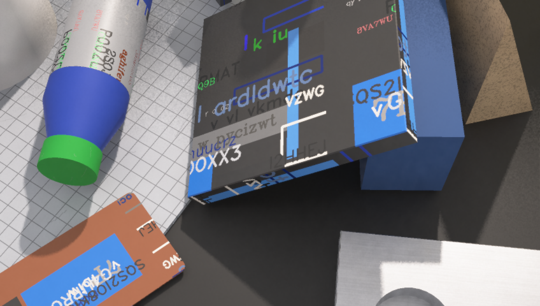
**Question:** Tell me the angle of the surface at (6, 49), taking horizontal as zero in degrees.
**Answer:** 90

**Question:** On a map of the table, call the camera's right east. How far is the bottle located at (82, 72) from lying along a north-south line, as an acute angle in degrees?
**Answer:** 7

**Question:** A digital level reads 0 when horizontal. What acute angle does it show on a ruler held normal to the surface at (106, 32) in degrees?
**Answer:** 66

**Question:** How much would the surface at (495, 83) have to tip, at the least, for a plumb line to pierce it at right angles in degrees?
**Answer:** 90

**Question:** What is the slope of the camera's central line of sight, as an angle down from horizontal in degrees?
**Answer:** 60

